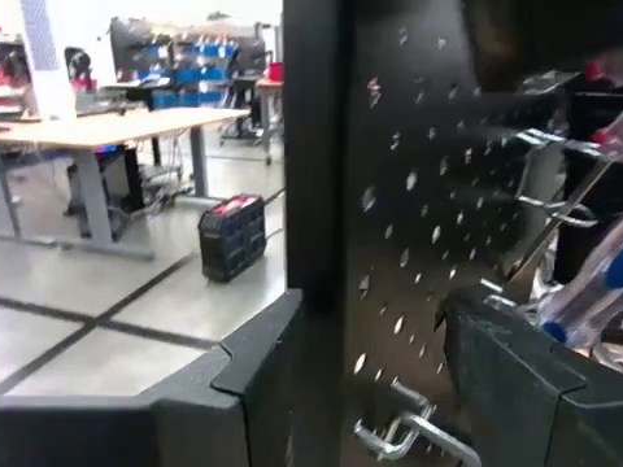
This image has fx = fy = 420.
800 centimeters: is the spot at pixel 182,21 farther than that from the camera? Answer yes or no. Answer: no
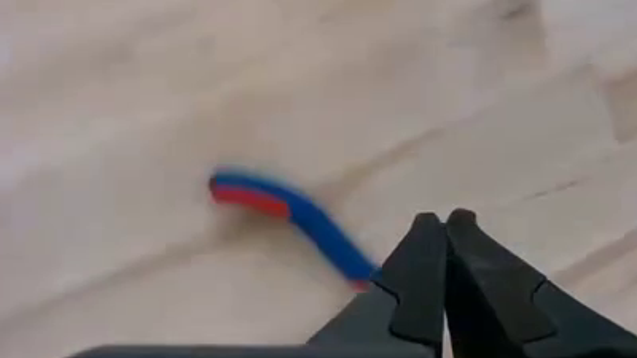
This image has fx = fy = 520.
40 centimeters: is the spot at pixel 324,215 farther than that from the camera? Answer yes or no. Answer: no
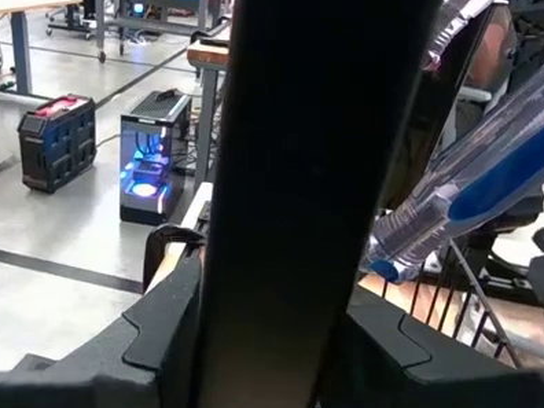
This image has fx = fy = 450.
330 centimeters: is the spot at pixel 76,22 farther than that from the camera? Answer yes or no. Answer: yes
